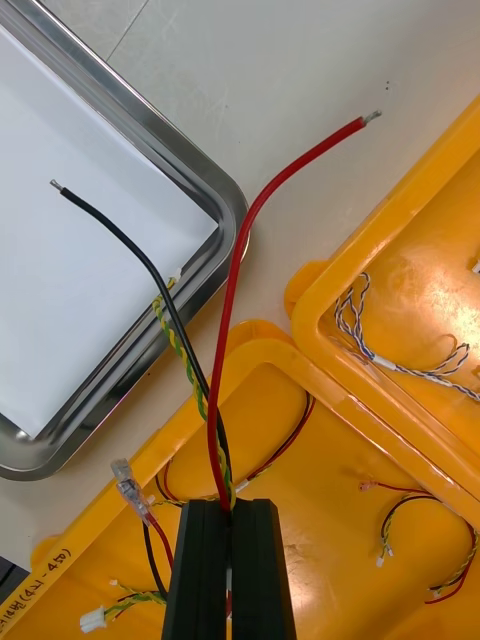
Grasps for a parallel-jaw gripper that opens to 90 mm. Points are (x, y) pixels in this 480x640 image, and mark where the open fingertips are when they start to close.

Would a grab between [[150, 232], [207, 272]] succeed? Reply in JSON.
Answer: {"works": false, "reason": "slips"}

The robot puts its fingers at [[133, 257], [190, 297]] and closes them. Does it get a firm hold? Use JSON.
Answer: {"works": true}

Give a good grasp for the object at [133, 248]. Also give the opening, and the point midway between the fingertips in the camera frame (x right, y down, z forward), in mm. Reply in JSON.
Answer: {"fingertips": [[148, 307], [170, 243]], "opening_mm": 41, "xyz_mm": [-43, -26, 236]}

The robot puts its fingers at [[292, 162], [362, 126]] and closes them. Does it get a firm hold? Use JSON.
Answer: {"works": false, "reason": "finger_hits_object"}

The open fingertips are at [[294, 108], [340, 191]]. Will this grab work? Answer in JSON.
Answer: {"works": true}

